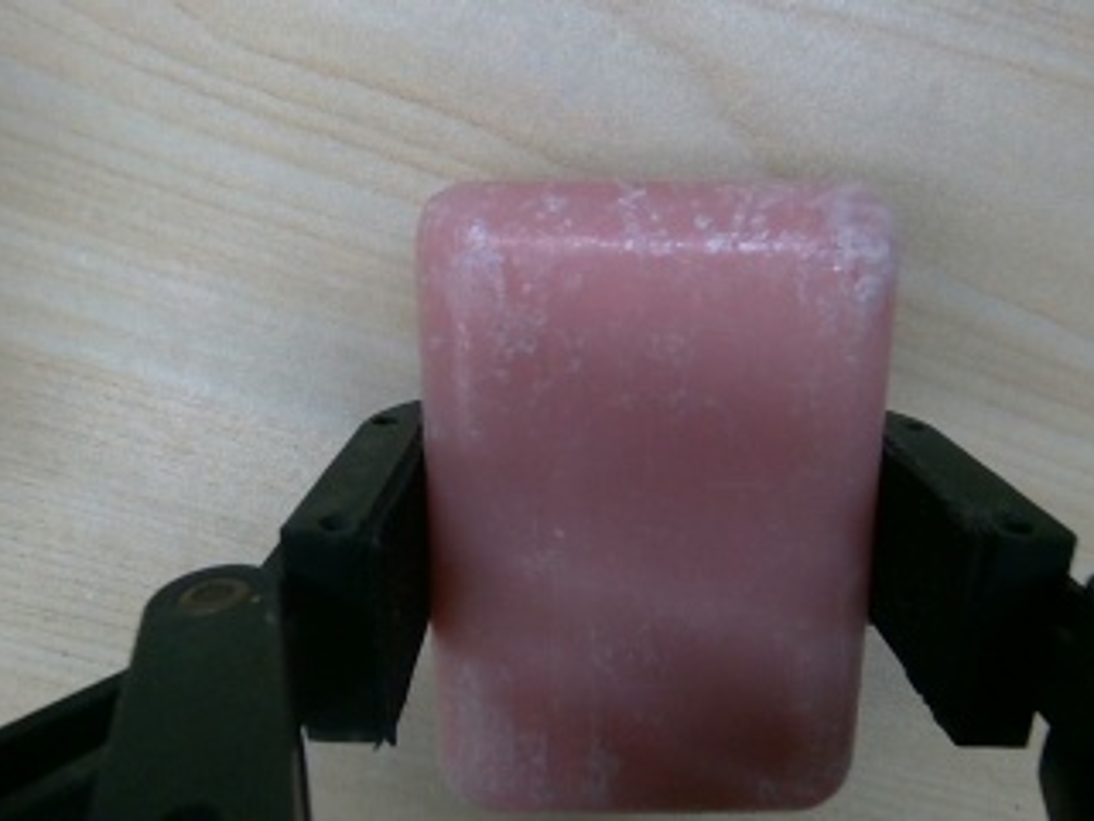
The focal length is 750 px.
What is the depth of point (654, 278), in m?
0.070
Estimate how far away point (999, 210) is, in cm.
10.5
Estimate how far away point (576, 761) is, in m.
0.081
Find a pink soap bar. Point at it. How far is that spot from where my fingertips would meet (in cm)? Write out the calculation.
Where the fingertips would meet: at (635, 453), depth ≈ 11.2 cm
Pink soap bar: at (654, 316), depth ≈ 7.1 cm
Ahead = object depth - fingertip depth = 7.1 - 11.2 = -4.1 cm
Right of the fingertips ≈ -0.1 cm
Down from the fingertips ≈ -1.5 cm
Total distance = √(ahead² + right² + down²) = √((-4.1)² + (-0.1)² + (-1.5)²) = 4.4 cm
